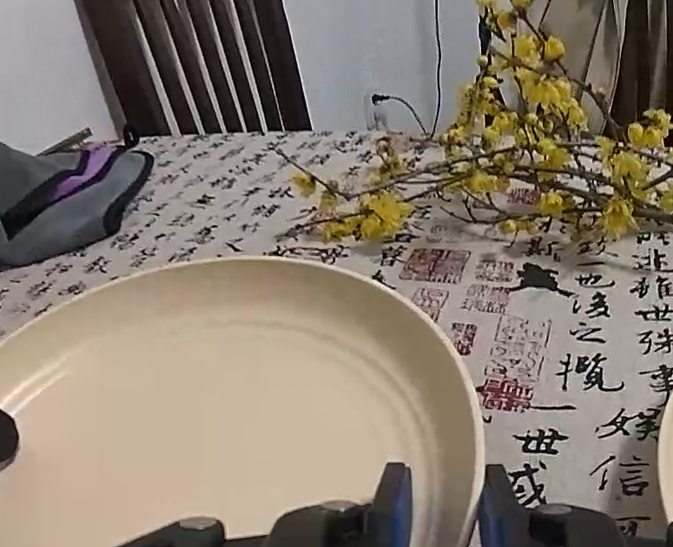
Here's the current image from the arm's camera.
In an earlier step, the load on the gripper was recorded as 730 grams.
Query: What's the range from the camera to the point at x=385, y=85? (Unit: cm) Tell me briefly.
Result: About 162.5 cm.
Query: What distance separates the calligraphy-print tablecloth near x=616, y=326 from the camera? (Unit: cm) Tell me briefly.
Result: About 30.4 cm.
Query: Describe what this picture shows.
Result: A large cream plate sits on a table covered with a calligraphy-print cloth, with branches of yellow flowers and a grey and purple cloth item behind it.
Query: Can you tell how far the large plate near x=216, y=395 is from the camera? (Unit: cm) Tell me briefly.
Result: Maybe 20.4 cm.
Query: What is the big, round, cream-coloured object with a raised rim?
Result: A plate
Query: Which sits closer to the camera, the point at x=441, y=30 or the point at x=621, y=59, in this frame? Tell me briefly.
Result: Closer: the point at x=621, y=59
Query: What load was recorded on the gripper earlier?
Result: 730 grams
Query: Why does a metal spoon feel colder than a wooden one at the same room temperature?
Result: Metal conducts heat away from your hand faster than wood does.
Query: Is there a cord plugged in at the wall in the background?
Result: Yes, a dark cord is plugged in at the wall.
